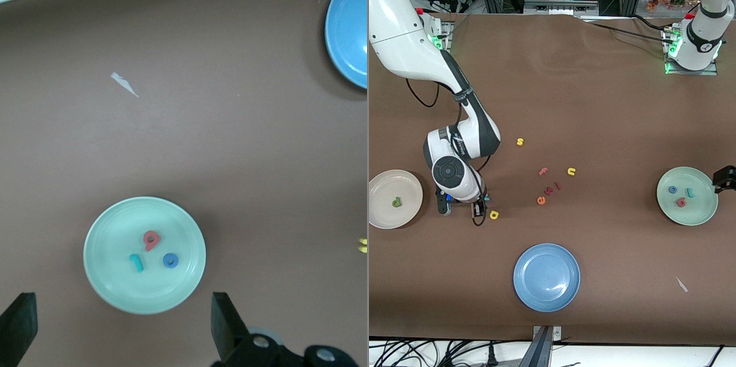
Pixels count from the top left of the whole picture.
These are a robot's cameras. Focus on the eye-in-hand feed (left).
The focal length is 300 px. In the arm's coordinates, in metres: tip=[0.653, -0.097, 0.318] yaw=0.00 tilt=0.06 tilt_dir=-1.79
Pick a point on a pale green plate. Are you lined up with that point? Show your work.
Pale green plate: at (102, 238)
Where the gripper would land: (140, 197)
Gap right in the image ≈ -0.063 m
Gap up in the image ≈ -0.070 m
Image right, in the arm's axes = (cos(yaw), sin(yaw)) = (cos(0.00), sin(0.00)) = (1.000, 0.000)
Image up, in the arm's axes = (-sin(yaw), cos(yaw)) = (0.000, 1.000)
Move = gap right × image right + gap up × image up = -0.063 × (1.000, 0.000) + (-0.070) × (0.000, 1.000) = (-0.063, -0.070) m
Goal = tip + move = (0.653, -0.097) + (-0.063, -0.070) = (0.590, -0.167) m
Length of the move = √((-0.063)² + (-0.070)²) = 0.094 m
Lined up (within 0.02 m)? 0.094 ≥ 0.02, so no
